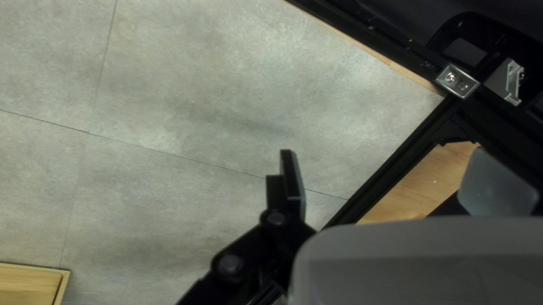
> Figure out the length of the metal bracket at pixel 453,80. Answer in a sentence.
Taking its longest dimension, the metal bracket at pixel 453,80 measures about 34 mm.
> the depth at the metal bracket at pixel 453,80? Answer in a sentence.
The camera's distance to the metal bracket at pixel 453,80 comes out to 287 mm.
